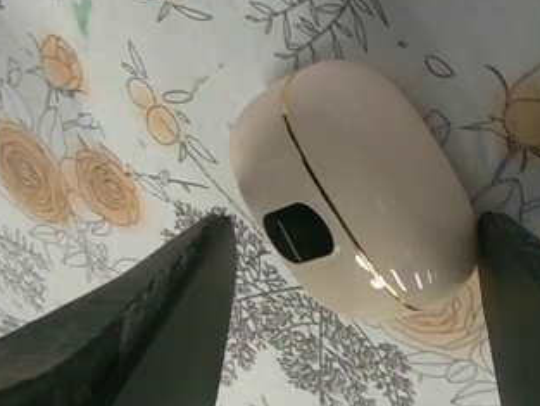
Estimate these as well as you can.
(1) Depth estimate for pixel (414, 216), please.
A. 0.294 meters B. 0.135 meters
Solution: B.
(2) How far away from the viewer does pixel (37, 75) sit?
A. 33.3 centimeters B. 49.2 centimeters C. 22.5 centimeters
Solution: C.
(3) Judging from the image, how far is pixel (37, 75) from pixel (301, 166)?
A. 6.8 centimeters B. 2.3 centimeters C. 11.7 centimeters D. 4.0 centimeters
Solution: C.
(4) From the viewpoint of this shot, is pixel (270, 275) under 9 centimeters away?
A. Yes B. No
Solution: B.
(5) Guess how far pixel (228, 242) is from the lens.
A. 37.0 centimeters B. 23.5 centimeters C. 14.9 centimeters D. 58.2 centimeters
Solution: C.
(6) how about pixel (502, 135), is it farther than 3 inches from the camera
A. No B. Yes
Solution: B.
